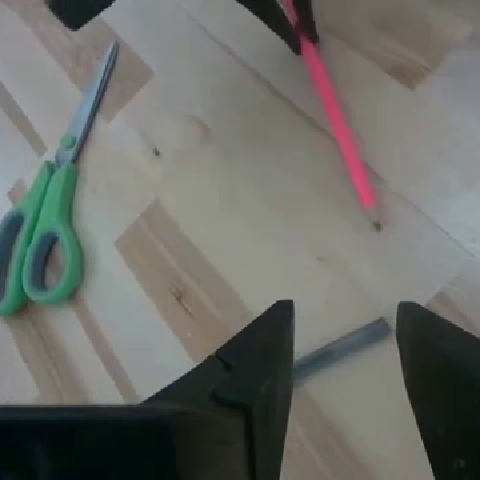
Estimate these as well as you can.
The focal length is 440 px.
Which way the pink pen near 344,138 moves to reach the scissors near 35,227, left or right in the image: left.
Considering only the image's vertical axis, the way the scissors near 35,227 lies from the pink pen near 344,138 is down.
